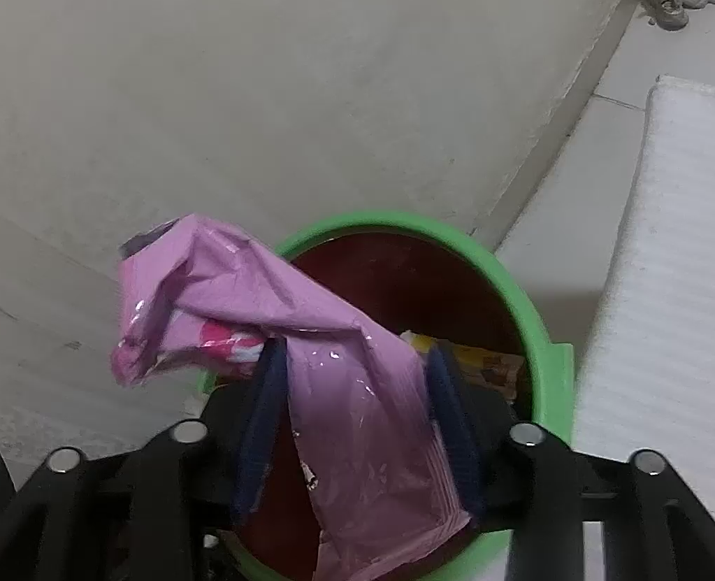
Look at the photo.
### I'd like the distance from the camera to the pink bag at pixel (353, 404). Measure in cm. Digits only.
11.6

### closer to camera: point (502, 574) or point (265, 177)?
point (502, 574)

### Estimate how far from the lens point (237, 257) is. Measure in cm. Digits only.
12.9

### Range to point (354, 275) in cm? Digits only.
31.8

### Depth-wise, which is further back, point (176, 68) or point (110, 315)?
point (110, 315)

